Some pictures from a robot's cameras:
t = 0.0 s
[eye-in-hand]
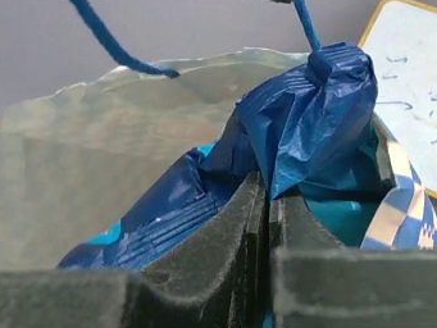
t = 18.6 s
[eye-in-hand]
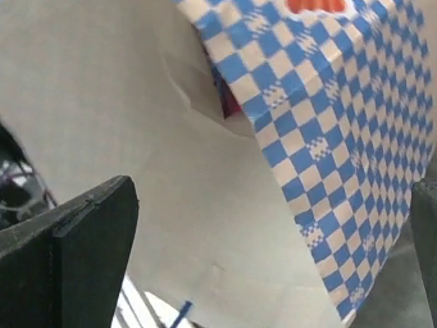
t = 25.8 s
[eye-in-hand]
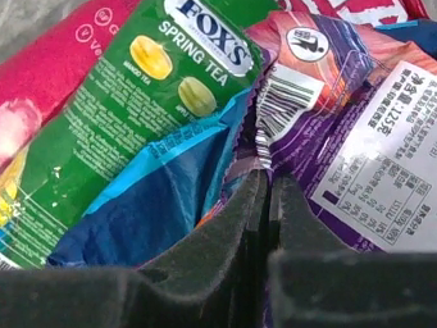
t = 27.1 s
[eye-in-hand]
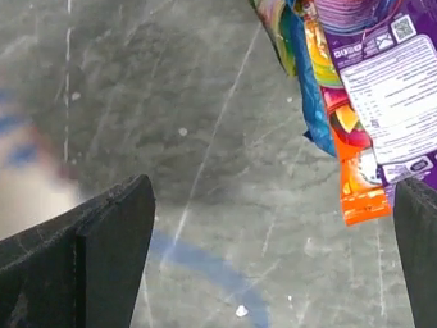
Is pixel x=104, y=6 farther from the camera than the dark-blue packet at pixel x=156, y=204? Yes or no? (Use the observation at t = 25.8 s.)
yes

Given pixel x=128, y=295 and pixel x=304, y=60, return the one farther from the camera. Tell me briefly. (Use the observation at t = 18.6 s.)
Pixel x=128, y=295, I'd say.

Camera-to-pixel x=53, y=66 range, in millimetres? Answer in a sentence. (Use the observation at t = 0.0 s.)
It's about 609mm away.

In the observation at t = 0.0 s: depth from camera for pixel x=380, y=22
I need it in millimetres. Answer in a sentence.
It's 588mm away.

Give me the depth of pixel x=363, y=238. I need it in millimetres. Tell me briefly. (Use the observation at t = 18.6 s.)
307mm.

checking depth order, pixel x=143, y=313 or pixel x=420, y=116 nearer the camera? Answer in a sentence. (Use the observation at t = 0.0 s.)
Pixel x=143, y=313 is closer to the camera.

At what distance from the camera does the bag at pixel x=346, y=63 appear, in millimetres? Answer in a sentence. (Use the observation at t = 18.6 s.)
The depth is 271mm.

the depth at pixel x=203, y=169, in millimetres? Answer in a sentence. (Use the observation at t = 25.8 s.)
Its depth is about 186mm.

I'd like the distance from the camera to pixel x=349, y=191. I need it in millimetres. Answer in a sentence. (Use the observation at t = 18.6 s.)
The camera is 289mm from pixel x=349, y=191.

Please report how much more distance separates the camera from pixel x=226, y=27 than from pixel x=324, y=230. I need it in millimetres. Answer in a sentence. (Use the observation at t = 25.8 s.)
Pixel x=226, y=27 is farther by 102mm.

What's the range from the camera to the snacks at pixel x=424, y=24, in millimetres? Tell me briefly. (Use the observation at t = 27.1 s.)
Looks like 252mm.

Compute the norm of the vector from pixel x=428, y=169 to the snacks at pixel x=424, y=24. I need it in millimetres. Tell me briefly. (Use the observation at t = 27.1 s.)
83mm or so.

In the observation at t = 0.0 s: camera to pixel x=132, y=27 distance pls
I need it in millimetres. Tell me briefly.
597mm or so.

